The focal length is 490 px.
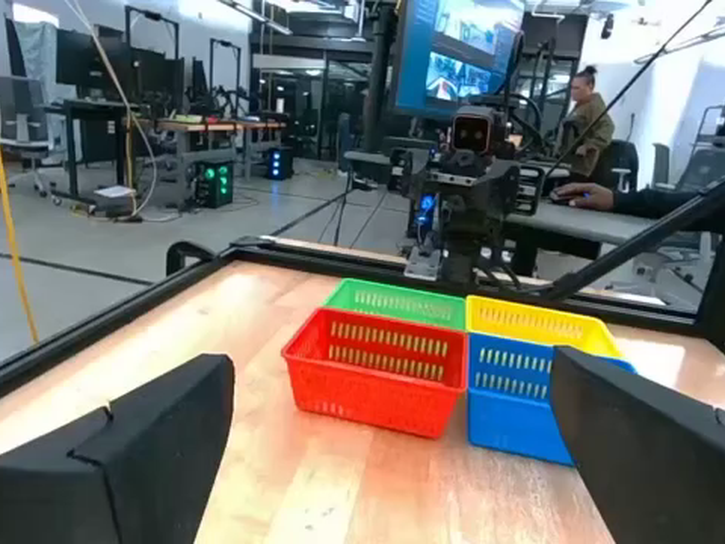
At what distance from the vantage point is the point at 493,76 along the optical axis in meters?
1.404

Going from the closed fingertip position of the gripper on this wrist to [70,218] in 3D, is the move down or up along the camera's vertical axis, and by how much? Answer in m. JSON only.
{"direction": "up", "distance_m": 0.462}

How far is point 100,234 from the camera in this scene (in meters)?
3.582

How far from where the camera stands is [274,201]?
4.936m

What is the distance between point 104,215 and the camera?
414.1 centimetres

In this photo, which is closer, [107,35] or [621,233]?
[621,233]

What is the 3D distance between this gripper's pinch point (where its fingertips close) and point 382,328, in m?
0.376

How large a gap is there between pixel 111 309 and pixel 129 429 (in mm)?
525

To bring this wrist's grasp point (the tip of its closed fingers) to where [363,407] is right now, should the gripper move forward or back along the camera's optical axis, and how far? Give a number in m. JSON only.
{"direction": "forward", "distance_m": 0.291}

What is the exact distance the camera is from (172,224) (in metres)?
4.036

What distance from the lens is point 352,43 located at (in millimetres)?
4849

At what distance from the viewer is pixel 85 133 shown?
431.5 cm

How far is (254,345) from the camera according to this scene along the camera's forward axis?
52.6cm

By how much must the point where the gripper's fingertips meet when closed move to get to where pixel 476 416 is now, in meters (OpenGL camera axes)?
(0.083, -0.093, -0.276)

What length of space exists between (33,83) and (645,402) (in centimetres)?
537.8

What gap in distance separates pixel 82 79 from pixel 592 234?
4473mm

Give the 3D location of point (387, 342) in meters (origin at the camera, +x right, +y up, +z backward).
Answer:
(0.024, -0.069, -0.485)

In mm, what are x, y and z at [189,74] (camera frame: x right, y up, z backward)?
(-1698, 1930, -4732)

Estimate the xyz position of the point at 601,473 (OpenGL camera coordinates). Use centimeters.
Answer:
(4.3, -3.6, -8.9)

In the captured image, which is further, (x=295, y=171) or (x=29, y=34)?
(x=295, y=171)

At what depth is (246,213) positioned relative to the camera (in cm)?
454.9

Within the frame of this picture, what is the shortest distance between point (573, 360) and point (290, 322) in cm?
51.3

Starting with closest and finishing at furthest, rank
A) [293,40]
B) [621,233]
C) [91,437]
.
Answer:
[91,437]
[621,233]
[293,40]

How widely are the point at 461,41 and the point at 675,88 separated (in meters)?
3.586

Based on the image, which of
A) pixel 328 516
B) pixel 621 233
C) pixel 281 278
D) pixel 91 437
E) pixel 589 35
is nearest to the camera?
pixel 91 437

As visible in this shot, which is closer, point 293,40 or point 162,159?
point 162,159

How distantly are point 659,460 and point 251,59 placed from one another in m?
5.673
